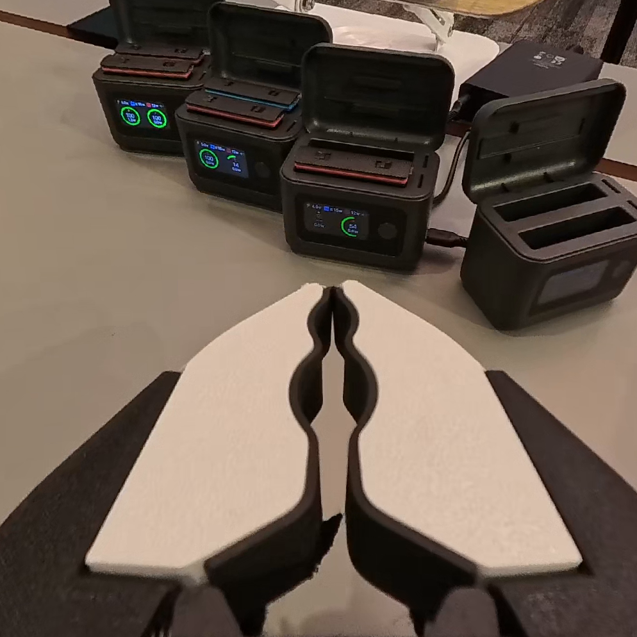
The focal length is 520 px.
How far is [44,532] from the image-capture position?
69 millimetres

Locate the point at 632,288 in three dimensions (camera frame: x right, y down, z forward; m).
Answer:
(0.166, -0.016, 0.266)

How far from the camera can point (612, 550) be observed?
6.4 cm

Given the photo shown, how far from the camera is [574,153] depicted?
0.828 ft

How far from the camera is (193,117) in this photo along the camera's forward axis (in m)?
0.292

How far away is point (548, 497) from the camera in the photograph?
0.233 ft

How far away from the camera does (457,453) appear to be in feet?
0.256

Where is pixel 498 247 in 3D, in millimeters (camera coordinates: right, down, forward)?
(80, -31, 225)

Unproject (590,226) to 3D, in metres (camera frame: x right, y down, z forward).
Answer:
(0.128, -0.043, 0.237)

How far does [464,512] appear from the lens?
0.227ft

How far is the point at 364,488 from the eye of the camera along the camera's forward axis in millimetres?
73

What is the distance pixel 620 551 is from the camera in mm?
64
